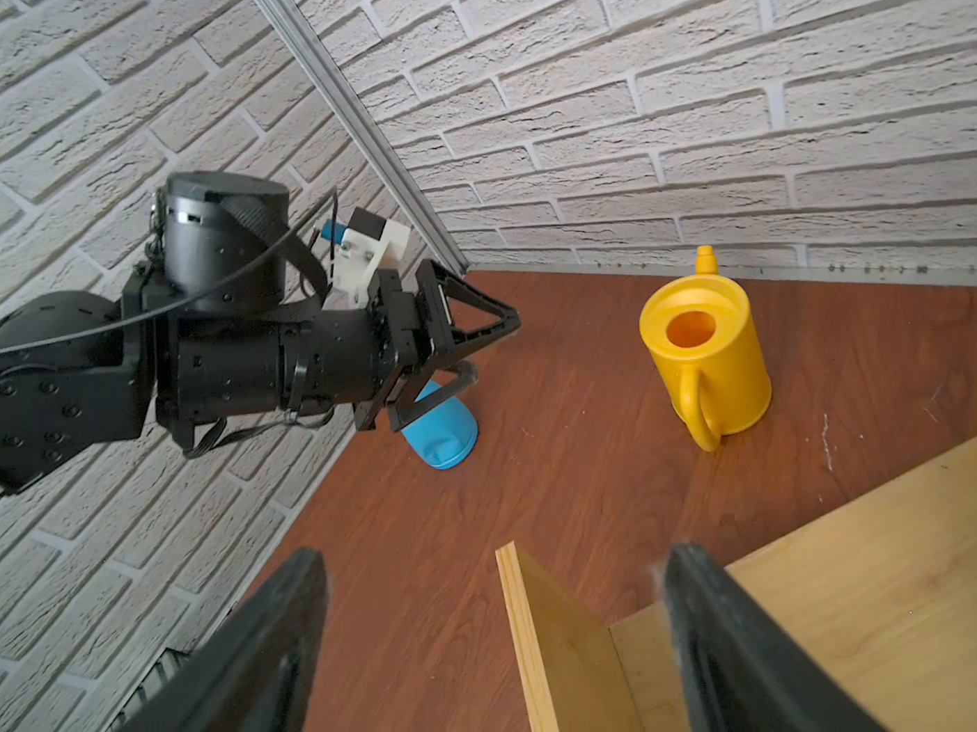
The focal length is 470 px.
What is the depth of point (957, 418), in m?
0.387
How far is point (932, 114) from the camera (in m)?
0.401
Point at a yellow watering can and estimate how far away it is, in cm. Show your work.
Pixel: (697, 327)
Endpoints: (676, 279), (746, 428)
Apparent span = √((746 − 676)² + (428 − 279)²) = 165 px
Physical span ≈ 15.0 cm
Depth = focal length × physical span / apparent span = 470 × 15.0 / 165 = 42.7 cm
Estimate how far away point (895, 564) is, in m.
0.289
